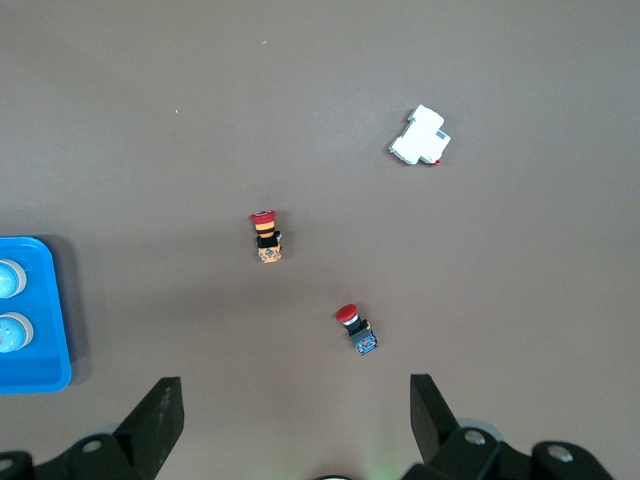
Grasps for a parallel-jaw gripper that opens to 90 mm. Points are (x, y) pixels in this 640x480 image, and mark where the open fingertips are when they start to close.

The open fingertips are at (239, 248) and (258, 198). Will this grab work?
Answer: No

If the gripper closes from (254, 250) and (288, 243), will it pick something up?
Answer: Yes

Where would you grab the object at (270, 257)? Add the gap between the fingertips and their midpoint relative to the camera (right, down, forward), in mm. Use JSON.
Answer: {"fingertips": [[252, 238], [287, 232]], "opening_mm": 56, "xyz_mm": [-83, -10, 614]}

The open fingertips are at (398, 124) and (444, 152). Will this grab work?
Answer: Yes

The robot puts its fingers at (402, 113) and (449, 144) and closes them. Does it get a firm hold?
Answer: Yes

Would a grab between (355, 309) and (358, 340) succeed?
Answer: No

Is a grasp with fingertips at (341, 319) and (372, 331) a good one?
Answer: No

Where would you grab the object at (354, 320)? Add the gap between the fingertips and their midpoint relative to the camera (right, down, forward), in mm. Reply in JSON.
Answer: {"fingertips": [[343, 335], [373, 317]], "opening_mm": 58, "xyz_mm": [60, 141, 642]}

